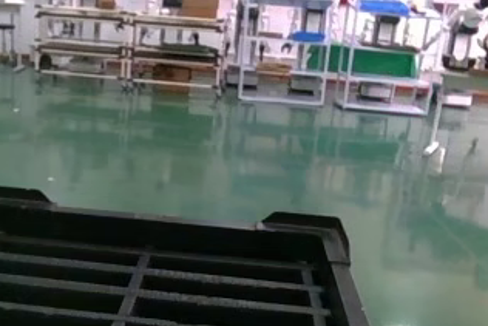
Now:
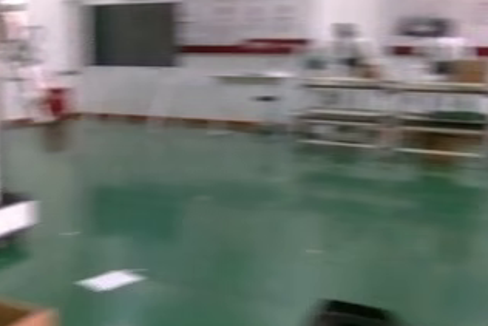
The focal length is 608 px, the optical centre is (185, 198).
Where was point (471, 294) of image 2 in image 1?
[196, 209]
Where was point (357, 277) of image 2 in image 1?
[94, 201]
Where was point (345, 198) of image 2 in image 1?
[85, 128]
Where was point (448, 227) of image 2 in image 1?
[179, 152]
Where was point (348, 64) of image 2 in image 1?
out of view
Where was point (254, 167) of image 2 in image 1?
out of view
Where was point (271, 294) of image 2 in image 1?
hidden
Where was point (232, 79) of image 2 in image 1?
out of view
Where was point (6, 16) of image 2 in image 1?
out of view
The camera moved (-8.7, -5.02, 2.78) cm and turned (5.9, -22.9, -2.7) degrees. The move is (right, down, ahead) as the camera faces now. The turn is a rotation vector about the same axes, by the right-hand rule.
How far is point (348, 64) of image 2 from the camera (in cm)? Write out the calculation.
Same point in image 1: out of view, so can't triangulate
Depth ≈ 704.2 cm
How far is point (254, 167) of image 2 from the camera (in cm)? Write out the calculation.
Same point in image 1: out of view, so can't triangulate
Depth ≈ 620.0 cm
